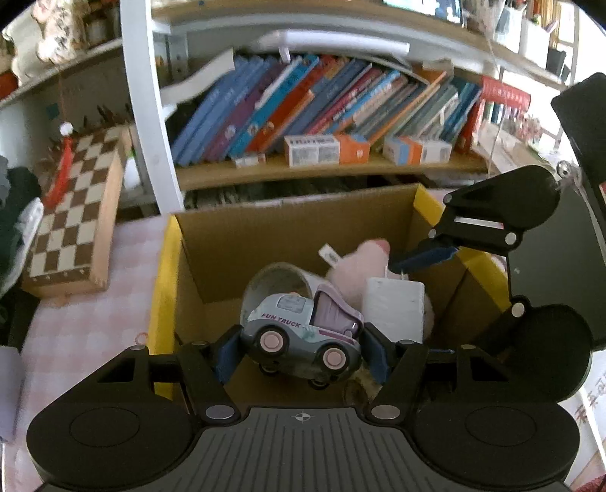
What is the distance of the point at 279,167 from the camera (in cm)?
45.5

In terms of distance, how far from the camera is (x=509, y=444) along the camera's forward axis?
1.49 inches

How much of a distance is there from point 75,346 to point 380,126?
601mm

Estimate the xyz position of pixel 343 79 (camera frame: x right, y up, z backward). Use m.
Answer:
(0.068, 0.319, -0.419)

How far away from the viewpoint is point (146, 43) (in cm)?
24.3

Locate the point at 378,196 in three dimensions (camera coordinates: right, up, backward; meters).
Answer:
(0.069, 0.060, -0.252)

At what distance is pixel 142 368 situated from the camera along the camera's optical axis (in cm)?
7.4

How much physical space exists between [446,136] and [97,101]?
2.688 ft

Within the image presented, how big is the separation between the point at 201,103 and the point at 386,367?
1.565 ft

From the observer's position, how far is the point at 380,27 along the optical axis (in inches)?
14.96

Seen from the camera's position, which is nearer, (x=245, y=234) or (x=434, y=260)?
(x=434, y=260)

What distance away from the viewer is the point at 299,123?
0.458m

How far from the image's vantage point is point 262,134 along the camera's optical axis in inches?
18.00

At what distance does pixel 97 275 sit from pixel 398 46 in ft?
1.700

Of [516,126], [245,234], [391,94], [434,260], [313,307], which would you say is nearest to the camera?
[313,307]

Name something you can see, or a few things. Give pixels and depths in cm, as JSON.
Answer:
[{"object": "pink checked tablecloth", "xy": [87, 333], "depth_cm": 25.2}, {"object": "charger", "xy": [394, 309], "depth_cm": 18.2}, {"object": "white post", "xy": [148, 101], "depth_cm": 30.2}, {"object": "folded chessboard", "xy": [76, 211], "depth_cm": 29.0}, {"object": "cardboard box", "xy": [287, 223], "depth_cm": 24.7}]

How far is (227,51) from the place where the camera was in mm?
325

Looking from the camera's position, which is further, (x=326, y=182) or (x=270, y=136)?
(x=326, y=182)
